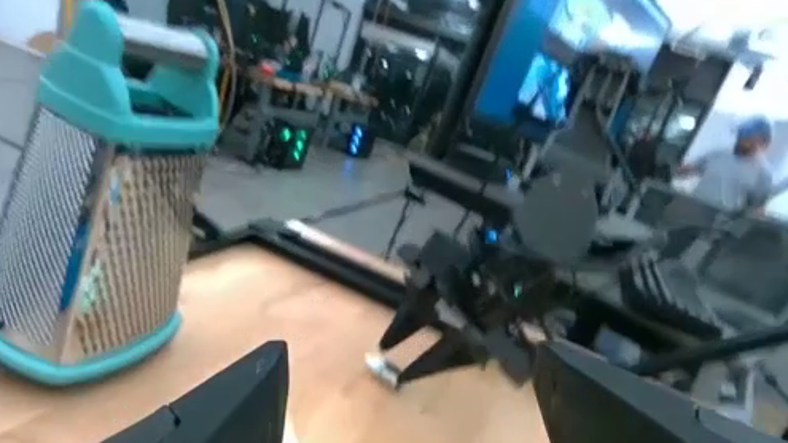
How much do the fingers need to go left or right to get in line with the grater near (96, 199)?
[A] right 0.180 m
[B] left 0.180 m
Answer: B
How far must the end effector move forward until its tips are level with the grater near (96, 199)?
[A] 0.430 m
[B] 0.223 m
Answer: B
